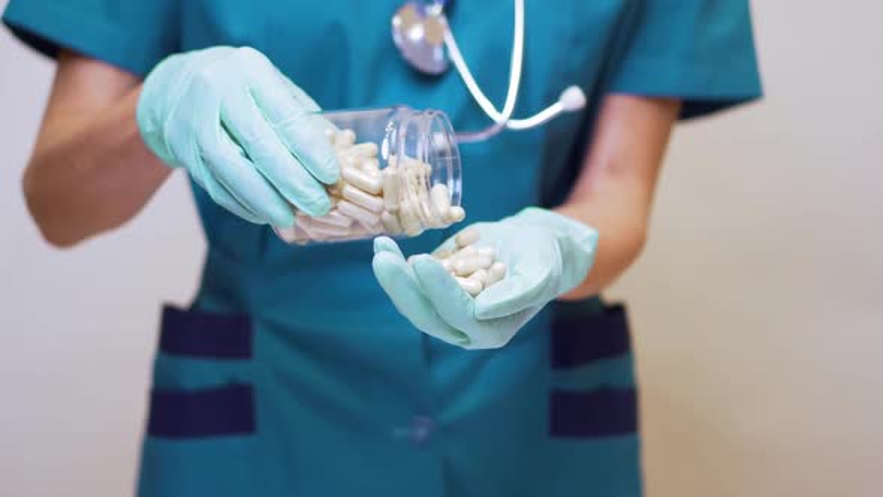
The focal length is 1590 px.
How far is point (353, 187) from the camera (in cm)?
87.5
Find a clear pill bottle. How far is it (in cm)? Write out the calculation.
Location: (386, 177)
Edges: (286, 241), (452, 133)
Size in the image = √((452 - 286)² + (241 - 133)²) = 198 px
Actual size ≈ 11.1 cm
Depth = focal length · actual size / size in the image = 1590 · 11.1 / 198 = 89.1 cm
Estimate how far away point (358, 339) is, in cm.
103.0
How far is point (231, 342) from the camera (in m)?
1.06
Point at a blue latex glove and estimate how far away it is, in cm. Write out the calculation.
Location: (503, 303)
Edges: (395, 306), (594, 249)
Size in the image = √((594 - 395)² + (306 - 249)²) = 207 px
Actual size ≈ 11.5 cm
Depth = focal length · actual size / size in the image = 1590 · 11.5 / 207 = 88.3 cm
